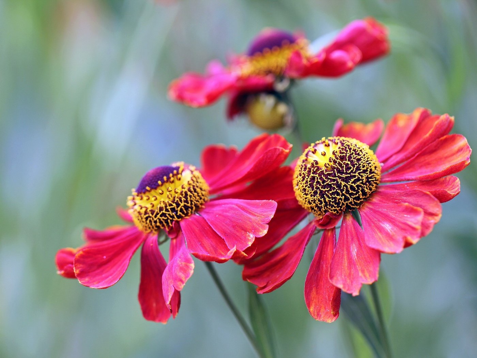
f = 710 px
Looking through the camera, the flower head seen at <183, 222> is about 156 mm away.
Along the camera's viewing axis, point <323, 99> is 270 mm out.
The purple flower center seen at <270, 40> has a depth from the camera of 219 mm.
By my estimate, the pollen-covered disc seen at <335, 175> is 148 mm from the camera.
